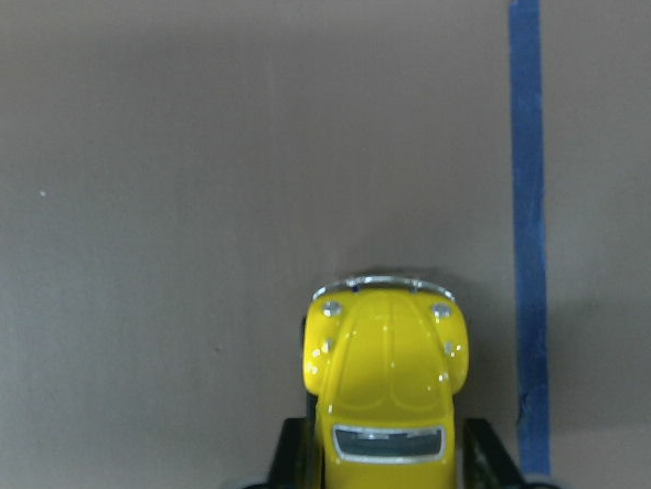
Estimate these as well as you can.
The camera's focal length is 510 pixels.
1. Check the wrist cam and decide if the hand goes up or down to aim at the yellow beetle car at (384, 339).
Move up in the image.
